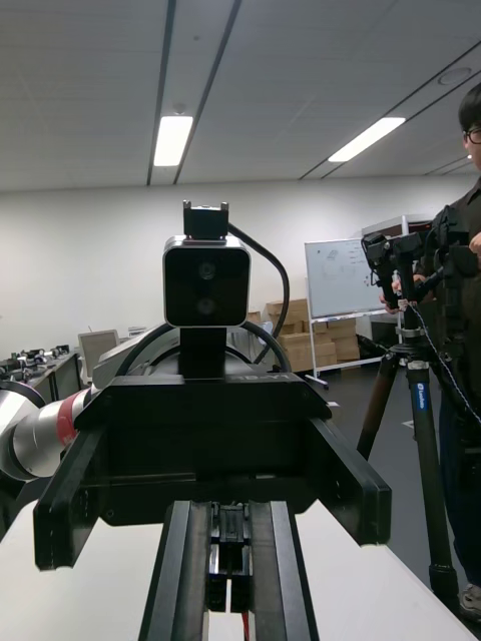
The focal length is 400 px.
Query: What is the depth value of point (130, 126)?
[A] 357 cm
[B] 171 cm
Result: A
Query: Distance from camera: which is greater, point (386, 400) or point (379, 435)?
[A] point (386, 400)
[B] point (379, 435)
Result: B
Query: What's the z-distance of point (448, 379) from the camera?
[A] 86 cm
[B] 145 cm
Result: A
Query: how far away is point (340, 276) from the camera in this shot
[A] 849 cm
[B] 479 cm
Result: B
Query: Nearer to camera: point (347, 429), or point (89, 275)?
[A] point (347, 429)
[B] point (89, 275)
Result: A
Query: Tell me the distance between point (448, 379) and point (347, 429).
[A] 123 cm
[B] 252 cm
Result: B
